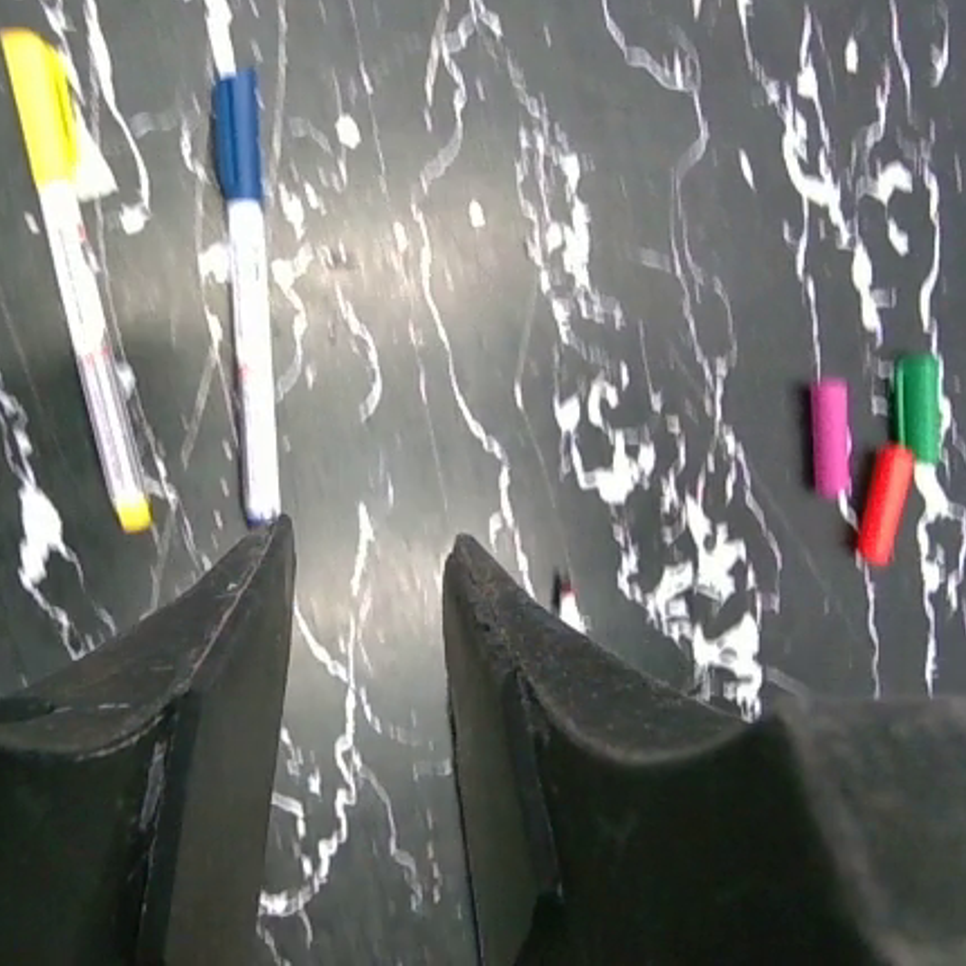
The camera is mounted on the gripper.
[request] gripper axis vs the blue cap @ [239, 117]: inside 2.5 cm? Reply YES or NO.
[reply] NO
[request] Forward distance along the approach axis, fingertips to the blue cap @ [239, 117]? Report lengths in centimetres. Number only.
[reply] 15.3
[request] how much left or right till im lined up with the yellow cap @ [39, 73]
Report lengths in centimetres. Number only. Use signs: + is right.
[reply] -9.3
